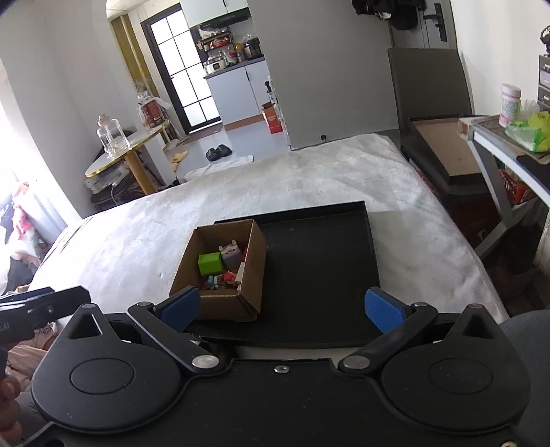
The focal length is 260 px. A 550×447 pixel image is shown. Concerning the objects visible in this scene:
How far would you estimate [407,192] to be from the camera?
2.053ft

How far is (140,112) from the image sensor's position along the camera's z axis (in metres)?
1.15

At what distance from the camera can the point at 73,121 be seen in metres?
1.43

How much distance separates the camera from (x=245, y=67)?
2.49 metres

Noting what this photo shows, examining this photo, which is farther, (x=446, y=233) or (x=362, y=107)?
(x=362, y=107)

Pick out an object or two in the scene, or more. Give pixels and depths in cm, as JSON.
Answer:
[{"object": "black tray", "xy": [316, 261], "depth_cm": 54.7}, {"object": "small open cardboard box", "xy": [252, 275], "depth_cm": 48.0}, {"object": "green block", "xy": [209, 263], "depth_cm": 54.1}]

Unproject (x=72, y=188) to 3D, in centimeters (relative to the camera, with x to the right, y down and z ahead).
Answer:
(-157.5, -27.5, 142.1)

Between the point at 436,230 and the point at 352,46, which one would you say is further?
the point at 352,46

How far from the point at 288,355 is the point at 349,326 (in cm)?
11.9

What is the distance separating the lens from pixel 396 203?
0.61 m

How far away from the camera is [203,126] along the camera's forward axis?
3.42 meters

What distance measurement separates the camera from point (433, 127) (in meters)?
0.77

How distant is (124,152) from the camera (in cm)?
98.4

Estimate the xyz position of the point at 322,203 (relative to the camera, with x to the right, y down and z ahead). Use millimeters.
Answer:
(111, -60, 704)

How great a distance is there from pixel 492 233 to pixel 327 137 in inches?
57.68

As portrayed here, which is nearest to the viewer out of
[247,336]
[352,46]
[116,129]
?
[247,336]

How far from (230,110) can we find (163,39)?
4.984 feet

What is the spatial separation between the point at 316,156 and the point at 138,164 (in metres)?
1.00
